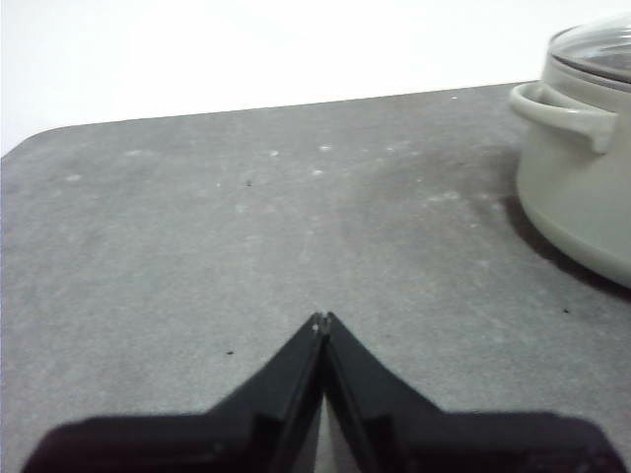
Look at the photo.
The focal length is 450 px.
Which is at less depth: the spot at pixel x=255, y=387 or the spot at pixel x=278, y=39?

the spot at pixel x=255, y=387

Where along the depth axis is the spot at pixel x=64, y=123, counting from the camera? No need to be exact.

72 centimeters

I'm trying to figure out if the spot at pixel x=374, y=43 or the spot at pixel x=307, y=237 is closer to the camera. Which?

the spot at pixel x=307, y=237

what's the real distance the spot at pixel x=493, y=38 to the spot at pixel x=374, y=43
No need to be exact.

19 centimeters

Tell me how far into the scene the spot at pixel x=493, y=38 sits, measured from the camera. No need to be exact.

70 centimeters

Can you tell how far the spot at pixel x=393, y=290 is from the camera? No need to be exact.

32 centimeters

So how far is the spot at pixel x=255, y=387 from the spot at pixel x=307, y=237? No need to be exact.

30 centimeters

